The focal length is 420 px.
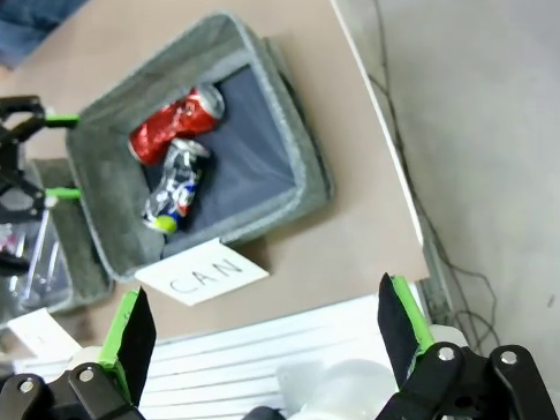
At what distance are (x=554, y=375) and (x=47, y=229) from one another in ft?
4.428

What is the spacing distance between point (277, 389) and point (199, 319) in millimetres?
204

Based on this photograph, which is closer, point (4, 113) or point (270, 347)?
point (4, 113)

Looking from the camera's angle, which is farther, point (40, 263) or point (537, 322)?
point (537, 322)

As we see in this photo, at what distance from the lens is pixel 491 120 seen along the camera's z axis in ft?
3.597

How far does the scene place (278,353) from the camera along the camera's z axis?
2.053 feet

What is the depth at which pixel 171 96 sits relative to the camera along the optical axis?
52.6cm

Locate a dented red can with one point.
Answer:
(175, 121)

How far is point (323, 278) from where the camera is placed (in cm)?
46.4

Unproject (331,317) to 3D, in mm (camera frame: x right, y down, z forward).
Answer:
(75, 154, 589)

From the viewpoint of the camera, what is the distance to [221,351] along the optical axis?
2.192 ft

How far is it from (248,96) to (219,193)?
12.5 centimetres

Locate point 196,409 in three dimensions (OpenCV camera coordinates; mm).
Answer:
(-146, 360, 692)

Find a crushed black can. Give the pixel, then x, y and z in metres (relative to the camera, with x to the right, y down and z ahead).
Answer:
(175, 185), at (-0.125, -0.030, 0.495)

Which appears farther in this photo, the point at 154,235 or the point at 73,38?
the point at 73,38

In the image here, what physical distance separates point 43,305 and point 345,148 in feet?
1.897

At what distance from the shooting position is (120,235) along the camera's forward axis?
0.530m

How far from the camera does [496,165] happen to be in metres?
1.093

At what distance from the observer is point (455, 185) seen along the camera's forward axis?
3.744 ft

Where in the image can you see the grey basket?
(287, 148)
